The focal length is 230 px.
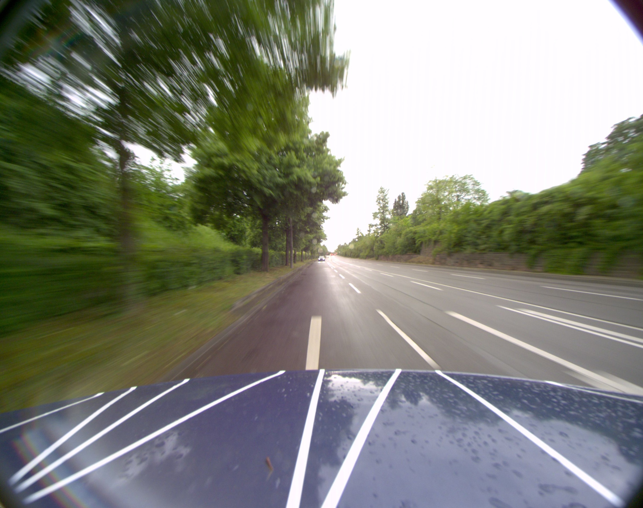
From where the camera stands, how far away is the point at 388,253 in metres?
41.7

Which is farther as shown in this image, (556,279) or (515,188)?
(515,188)

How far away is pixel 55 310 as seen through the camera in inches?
137

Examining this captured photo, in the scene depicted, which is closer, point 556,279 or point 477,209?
point 556,279

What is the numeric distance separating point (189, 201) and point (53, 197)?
4.50m

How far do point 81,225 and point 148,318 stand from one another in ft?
28.7

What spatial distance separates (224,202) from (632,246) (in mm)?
19072

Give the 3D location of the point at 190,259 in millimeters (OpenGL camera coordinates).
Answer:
(-4330, -85, -7387)

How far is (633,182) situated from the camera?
9897 mm

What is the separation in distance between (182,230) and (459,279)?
20.7 m

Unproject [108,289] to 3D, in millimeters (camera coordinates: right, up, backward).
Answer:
(-4177, -640, -4404)

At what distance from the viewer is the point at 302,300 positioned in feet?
27.8

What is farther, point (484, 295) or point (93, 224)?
point (93, 224)

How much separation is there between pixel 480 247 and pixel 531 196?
5.58 m

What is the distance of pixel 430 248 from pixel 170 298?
27570mm

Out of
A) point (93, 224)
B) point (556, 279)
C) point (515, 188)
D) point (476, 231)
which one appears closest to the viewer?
point (93, 224)

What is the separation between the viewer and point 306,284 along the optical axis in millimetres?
13239

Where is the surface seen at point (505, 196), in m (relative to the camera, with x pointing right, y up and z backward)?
(17.58, 5.77, -21.69)

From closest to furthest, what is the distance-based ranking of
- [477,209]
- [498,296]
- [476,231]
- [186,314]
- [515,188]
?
[186,314] → [498,296] → [515,188] → [476,231] → [477,209]

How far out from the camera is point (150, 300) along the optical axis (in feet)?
17.9

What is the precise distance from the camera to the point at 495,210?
59.4ft

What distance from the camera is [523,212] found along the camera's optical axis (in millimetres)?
14639

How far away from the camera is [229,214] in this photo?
1563 centimetres
